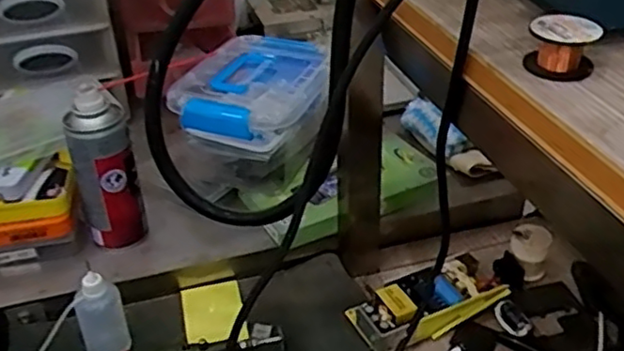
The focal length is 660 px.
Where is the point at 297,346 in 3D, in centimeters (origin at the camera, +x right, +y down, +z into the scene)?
(-1.2, 14.2, 54.4)

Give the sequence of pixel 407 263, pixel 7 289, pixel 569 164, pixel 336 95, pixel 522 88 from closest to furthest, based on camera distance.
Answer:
pixel 569 164
pixel 522 88
pixel 336 95
pixel 7 289
pixel 407 263

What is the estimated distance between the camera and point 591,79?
285mm

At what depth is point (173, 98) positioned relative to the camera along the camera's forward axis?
613 mm

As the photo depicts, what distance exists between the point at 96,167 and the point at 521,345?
385mm

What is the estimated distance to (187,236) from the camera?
0.630m

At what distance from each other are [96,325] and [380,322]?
0.759 ft

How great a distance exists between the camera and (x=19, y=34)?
0.720 metres

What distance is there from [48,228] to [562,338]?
1.483 ft

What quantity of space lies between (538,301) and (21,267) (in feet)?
1.530

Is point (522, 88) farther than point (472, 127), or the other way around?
point (472, 127)

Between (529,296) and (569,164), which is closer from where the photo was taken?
(569,164)

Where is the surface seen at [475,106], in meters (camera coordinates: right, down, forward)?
(0.082, -0.035, 0.330)

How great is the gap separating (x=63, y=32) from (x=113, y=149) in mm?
249

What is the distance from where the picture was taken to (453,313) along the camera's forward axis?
0.546 m

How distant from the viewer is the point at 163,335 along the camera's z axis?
560mm

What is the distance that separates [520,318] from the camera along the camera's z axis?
55.1cm

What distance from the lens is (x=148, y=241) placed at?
2.015ft

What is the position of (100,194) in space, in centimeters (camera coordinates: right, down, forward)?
(-18.6, 1.7, 57.7)

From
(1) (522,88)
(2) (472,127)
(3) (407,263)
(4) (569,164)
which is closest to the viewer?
(4) (569,164)

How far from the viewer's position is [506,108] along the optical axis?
11.66 inches

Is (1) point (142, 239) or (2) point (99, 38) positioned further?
(2) point (99, 38)

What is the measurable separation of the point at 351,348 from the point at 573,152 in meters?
0.332
